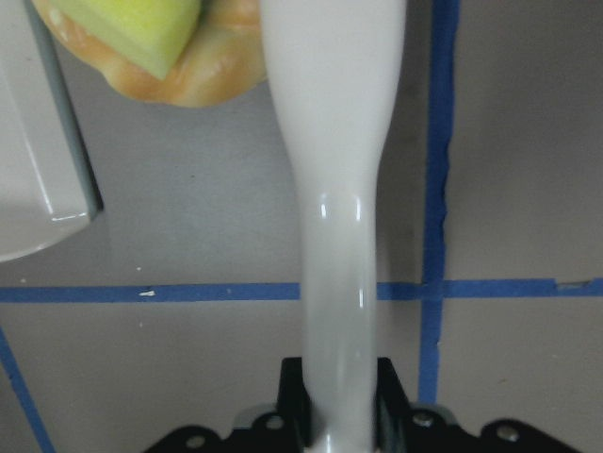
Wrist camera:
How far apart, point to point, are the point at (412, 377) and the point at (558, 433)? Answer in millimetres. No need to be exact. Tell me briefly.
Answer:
88 millimetres or so.
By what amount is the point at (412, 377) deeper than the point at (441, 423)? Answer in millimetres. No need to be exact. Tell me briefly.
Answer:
119 millimetres behind.
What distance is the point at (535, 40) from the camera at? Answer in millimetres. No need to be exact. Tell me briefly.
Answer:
About 159 millimetres.
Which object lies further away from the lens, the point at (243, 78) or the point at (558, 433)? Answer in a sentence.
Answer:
The point at (558, 433) is further away.
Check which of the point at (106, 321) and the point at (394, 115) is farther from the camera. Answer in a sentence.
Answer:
The point at (106, 321) is the more distant one.
